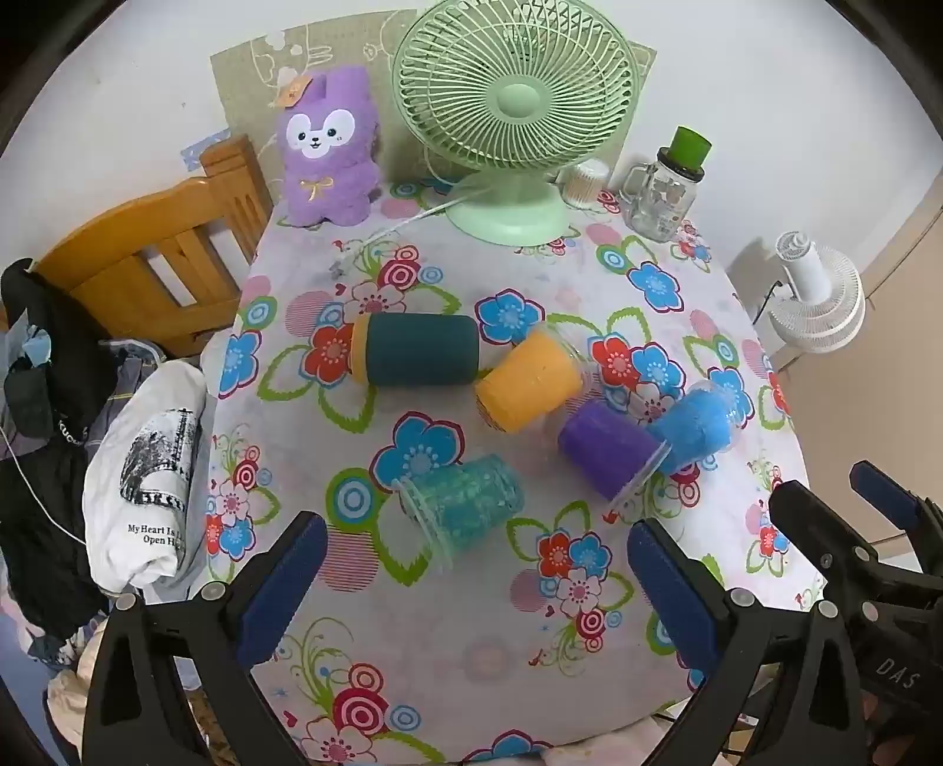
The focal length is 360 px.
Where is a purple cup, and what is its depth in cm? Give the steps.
Position in the image: (613, 451)
Endpoints: (586, 477), (631, 420)
Span in the image = √((631 - 586)² + (477 - 420)²) = 73 px
Actual span ≈ 5.9 cm
Depth = focal length · actual span / span in the image = 360 · 5.9 / 73 = 29.1 cm
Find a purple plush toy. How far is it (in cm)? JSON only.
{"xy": [329, 121], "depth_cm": 30.1}
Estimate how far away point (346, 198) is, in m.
0.384
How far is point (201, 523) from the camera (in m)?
0.376
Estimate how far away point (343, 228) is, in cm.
42.2
